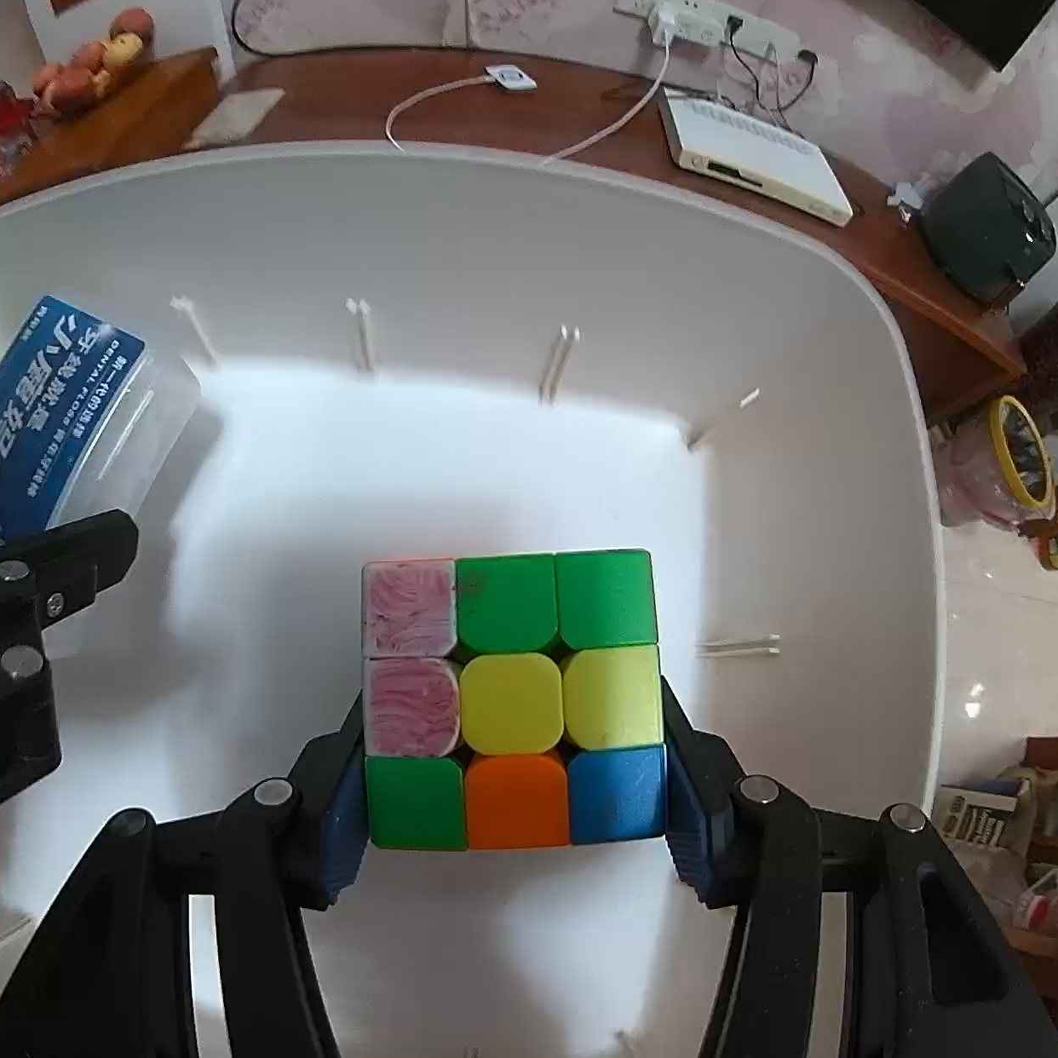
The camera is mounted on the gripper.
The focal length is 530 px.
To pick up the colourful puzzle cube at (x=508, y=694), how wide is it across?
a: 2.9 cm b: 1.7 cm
b
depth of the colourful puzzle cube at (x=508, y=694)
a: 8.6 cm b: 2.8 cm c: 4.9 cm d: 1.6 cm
a
